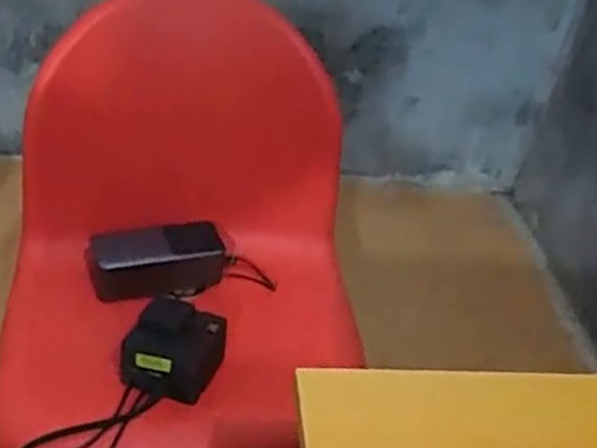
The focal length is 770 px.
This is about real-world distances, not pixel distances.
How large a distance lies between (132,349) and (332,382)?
261mm

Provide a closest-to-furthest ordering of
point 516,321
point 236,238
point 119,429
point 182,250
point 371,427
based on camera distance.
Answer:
point 371,427, point 119,429, point 182,250, point 236,238, point 516,321

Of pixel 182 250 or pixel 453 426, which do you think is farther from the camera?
pixel 182 250

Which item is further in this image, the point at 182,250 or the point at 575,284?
the point at 575,284

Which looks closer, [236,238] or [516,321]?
[236,238]

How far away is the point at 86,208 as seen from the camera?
829mm

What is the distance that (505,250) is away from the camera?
142.9 centimetres

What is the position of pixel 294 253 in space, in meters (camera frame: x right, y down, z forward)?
(-0.004, 0.031, 0.830)

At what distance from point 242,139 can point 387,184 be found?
782mm

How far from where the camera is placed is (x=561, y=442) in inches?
17.41

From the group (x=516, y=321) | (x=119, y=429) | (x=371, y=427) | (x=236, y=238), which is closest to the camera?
(x=371, y=427)

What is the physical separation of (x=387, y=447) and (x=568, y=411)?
115 millimetres

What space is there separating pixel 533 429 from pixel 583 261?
96.3 centimetres

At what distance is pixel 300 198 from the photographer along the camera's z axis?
2.640ft

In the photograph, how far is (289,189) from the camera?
805 mm

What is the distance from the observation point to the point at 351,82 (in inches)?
57.06

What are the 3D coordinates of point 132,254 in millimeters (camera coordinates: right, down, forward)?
(-161, 29, 742)

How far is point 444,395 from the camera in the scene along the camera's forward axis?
45.6 cm

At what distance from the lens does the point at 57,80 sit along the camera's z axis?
74.9cm

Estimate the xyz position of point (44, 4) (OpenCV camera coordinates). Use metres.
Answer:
(-0.405, -0.349, 1.212)

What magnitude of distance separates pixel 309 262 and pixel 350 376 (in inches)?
14.57

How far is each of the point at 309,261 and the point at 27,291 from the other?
28.9cm

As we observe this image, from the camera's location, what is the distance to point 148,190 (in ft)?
2.762
